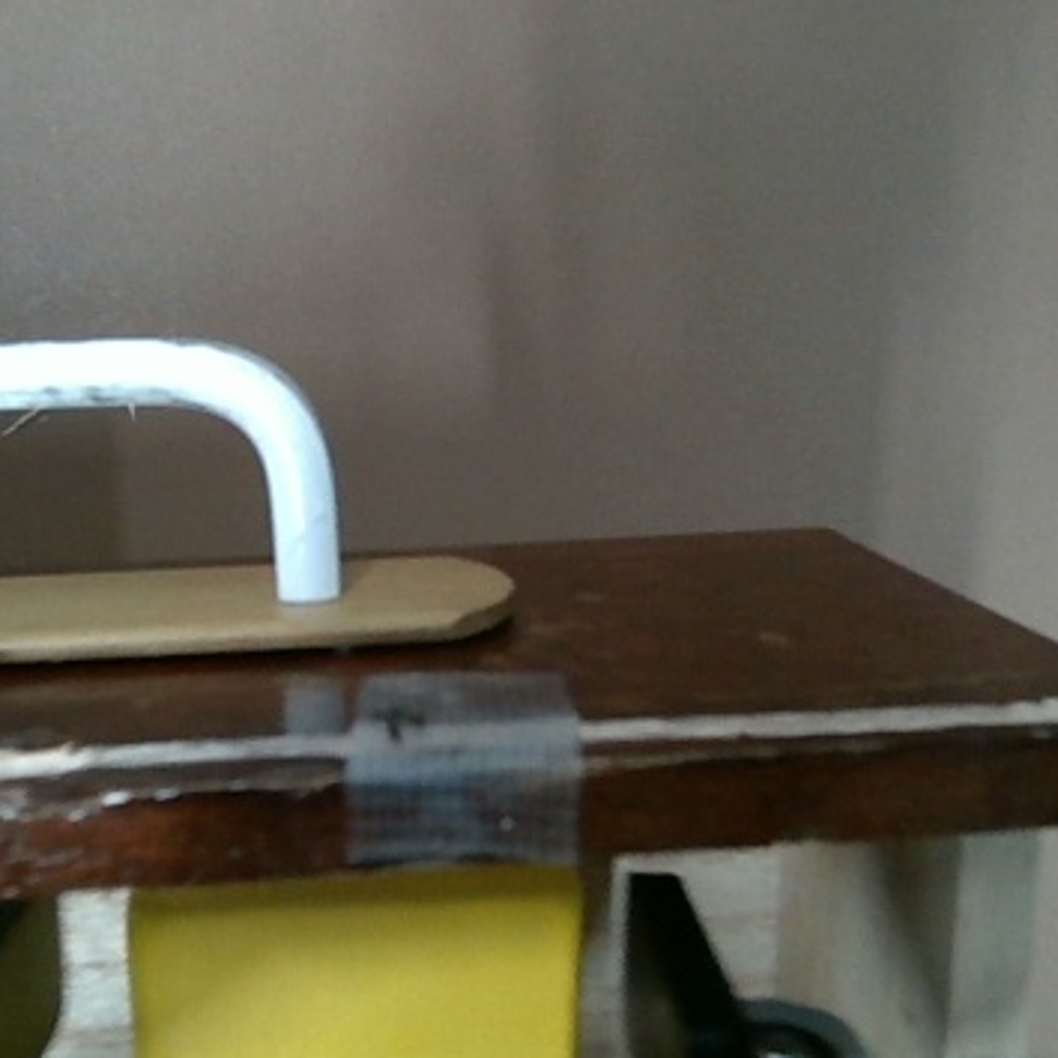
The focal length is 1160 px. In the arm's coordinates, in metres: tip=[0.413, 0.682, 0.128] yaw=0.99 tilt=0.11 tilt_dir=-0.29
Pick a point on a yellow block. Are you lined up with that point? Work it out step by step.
Yellow block: pixel (351, 1038)
Spot straight below the gripper: (352, 918)
Offset right in the image ~ 0.000 m
Offset up in the image ~ 0.005 m, after correcting for the viewing angle (in raw pixels, the point is below the landing spot)
Image right, in the arm's axes = (cos(yaw), sin(yaw)) = (cos(0.99), sin(0.99)) = (0.549, 0.836)
Image up, in the arm's axes = (-sin(yaw), cos(yaw)) = (-0.836, 0.549)
Move = offset right * image right + offset up * image up = 0.000 * (0.549, 0.836) + 0.005 * (-0.836, 0.549) = (-0.004, 0.003) m
New position = tip + move = (0.413, 0.682) + (-0.004, 0.003) = (0.409, 0.685) m
Distance to move = sqrt((-0.004)**2 + 0.003**2) = 0.005 m
Lined up (within 0.02 m)? 0.005 < 0.02, so yes
